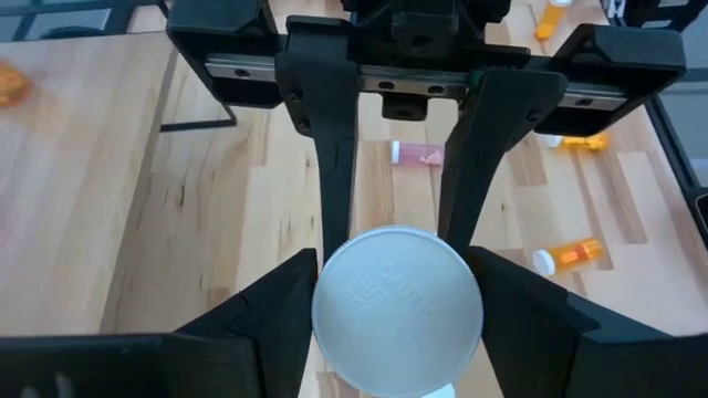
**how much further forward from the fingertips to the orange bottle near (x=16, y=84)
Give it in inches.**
9.0 inches

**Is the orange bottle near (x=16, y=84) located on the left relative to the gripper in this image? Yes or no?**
Yes

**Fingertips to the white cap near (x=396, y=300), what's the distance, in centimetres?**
1.5 centimetres

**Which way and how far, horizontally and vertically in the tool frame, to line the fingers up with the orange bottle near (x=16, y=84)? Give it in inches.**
Left 12.2 inches, then up 1.8 inches

